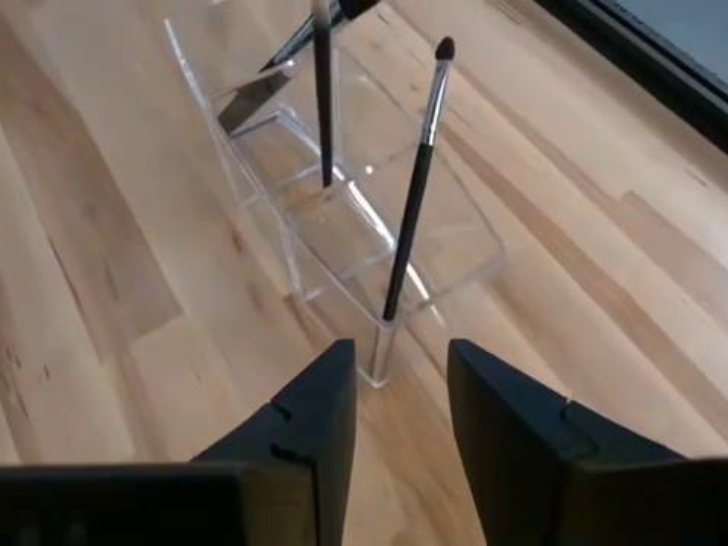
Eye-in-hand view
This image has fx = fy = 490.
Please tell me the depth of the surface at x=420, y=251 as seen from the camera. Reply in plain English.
26.3 cm from the camera.

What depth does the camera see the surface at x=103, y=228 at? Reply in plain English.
The surface at x=103, y=228 sits about 26.4 cm away.

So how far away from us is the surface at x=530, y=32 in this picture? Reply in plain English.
Looks like 34.6 cm.

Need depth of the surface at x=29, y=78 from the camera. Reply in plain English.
Somewhere near 31.5 cm.

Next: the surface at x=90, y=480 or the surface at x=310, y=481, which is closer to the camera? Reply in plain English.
The surface at x=90, y=480, by the look of it.

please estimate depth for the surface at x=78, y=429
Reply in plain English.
Looks like 21.6 cm.

